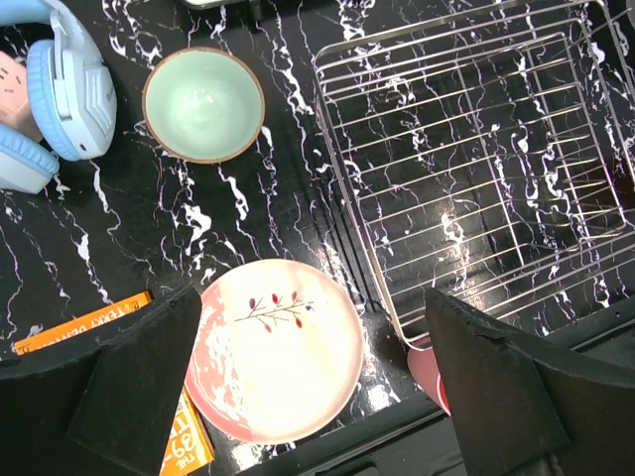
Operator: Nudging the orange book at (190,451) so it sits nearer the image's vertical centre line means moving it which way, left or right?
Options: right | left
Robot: right
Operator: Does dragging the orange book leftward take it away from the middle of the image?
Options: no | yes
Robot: yes
